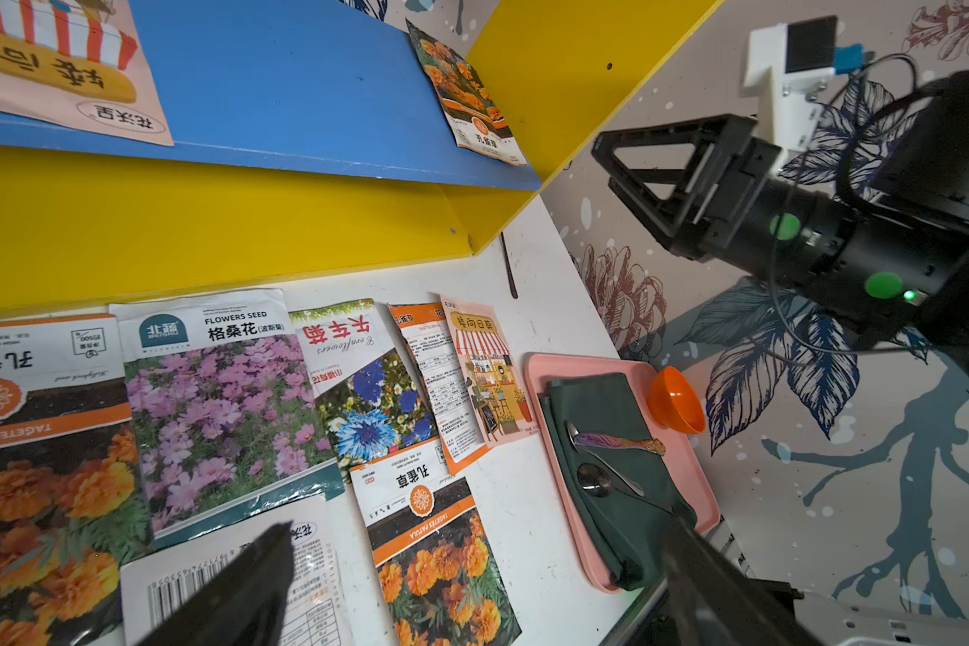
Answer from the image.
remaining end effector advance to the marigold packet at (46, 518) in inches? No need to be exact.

3 inches

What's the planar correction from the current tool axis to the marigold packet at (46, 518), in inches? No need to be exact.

left by 9 inches and down by 4 inches

